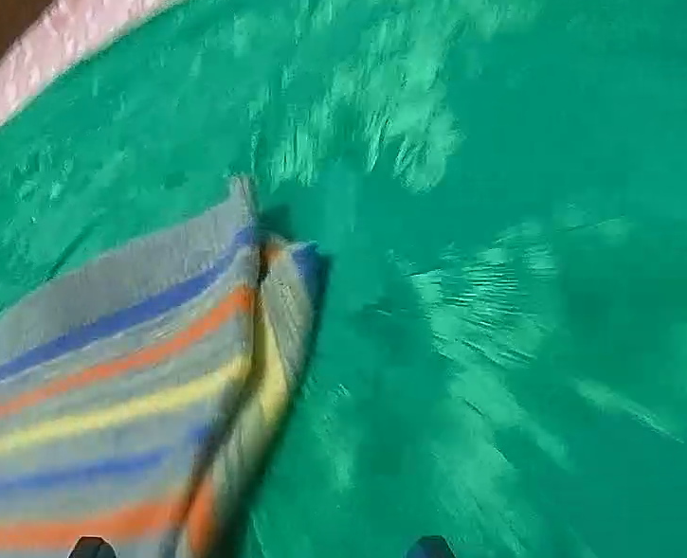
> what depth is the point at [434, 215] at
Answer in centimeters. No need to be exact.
19
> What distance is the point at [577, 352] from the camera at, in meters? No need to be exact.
0.13
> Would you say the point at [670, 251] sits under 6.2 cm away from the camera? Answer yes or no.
no
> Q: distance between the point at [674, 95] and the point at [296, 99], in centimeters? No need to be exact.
19
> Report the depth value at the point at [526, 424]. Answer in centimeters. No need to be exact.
13
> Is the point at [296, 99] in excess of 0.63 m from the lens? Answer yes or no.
no
